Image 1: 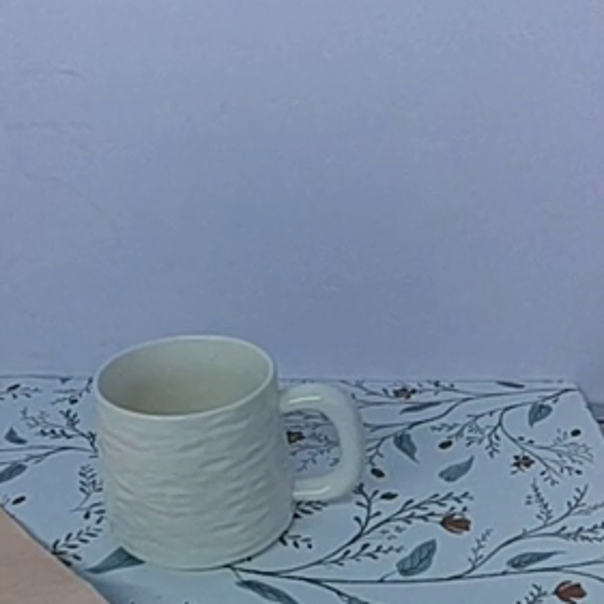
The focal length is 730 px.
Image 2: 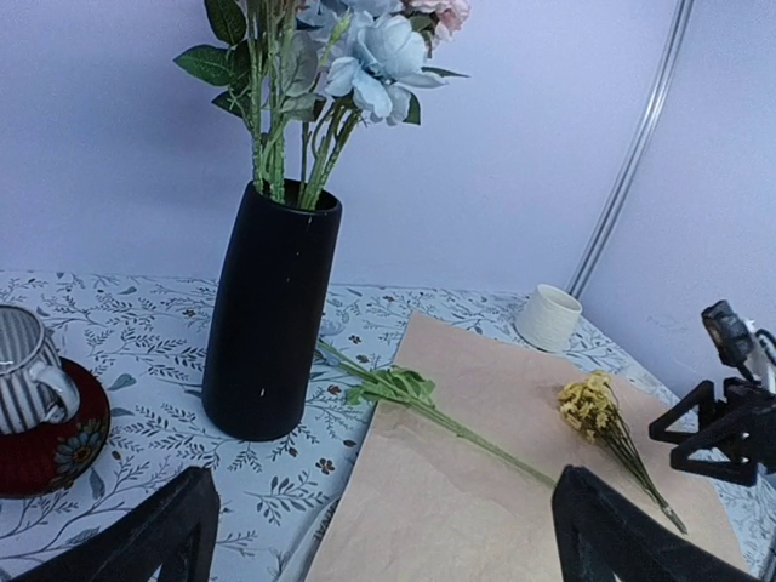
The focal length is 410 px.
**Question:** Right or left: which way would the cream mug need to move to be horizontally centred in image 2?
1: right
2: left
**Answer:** 1

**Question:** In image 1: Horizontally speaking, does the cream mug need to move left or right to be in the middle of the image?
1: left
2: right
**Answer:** 2

